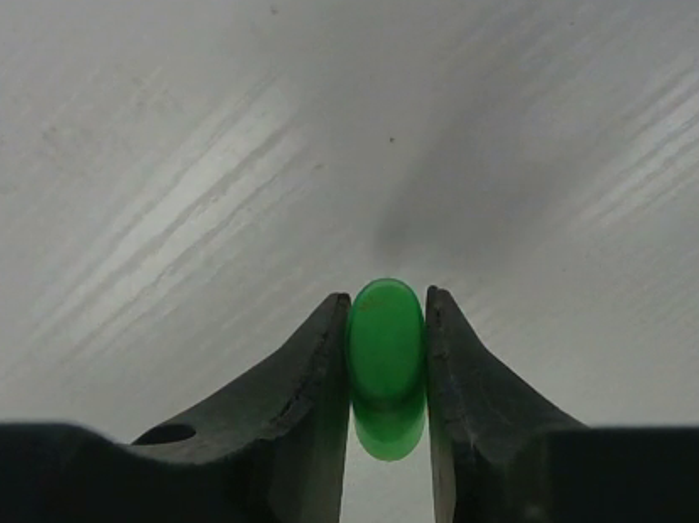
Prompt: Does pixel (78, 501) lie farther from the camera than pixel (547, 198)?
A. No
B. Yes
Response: A

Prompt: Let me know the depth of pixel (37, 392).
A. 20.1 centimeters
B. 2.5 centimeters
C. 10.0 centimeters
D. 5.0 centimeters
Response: A

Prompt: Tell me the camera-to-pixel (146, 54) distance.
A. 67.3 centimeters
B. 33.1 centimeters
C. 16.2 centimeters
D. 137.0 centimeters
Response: C

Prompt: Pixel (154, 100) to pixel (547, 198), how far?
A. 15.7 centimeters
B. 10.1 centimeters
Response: B

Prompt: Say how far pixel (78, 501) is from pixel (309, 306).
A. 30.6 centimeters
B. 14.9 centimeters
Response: B

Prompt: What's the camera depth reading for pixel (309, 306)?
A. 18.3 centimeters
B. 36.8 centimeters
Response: A

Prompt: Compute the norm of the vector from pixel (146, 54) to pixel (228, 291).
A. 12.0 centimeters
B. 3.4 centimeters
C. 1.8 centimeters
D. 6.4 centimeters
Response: D

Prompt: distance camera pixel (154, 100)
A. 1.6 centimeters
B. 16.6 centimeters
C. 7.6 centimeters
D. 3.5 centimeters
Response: B

